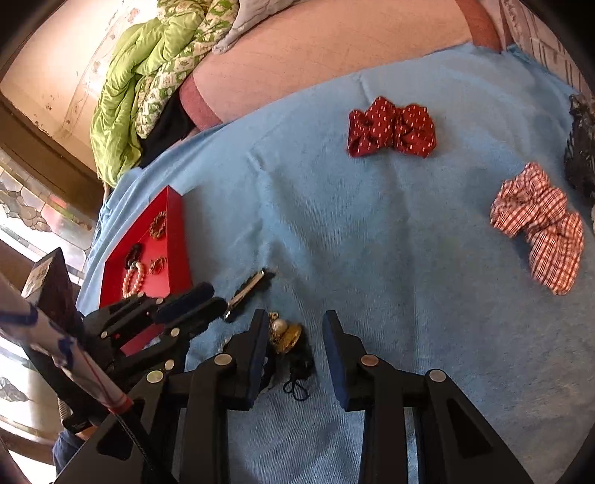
Prompt: quick check: the tray seen at (175, 261) or pixel (100, 256) closer to cam?
Response: tray seen at (175, 261)

Prompt: hey which is further back, pixel (254, 267) or pixel (202, 257)
Response: pixel (202, 257)

Prompt: Compute the depth of pixel (231, 354) in camera coordinates. Measure in millimetres.
Response: 84

Prompt: Does pixel (333, 169) appear closer to the camera than pixel (321, 121) in this picture? Yes or no?
Response: Yes

